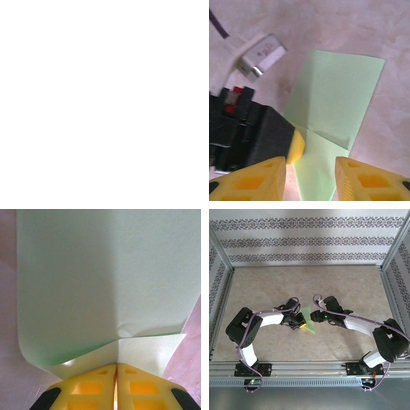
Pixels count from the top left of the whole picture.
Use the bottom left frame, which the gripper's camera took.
Input: If I want the fingers aimed exactly at the small dimple at column 124, row 330, how do I shift them without going forward?
Output: Move the gripper 5 mm right and 27 mm up.
